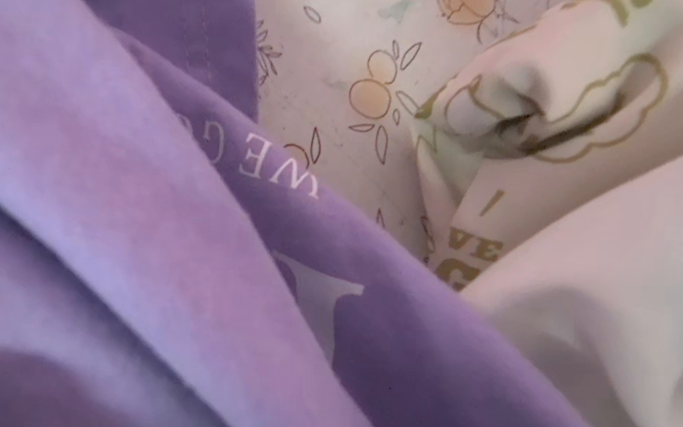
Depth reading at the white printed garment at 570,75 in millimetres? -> 110 mm.
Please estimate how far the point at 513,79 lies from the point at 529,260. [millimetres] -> 37 mm.
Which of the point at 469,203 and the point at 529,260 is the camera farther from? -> The point at 469,203.
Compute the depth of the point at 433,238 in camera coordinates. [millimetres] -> 141 mm.
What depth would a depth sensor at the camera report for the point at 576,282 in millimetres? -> 98 mm.
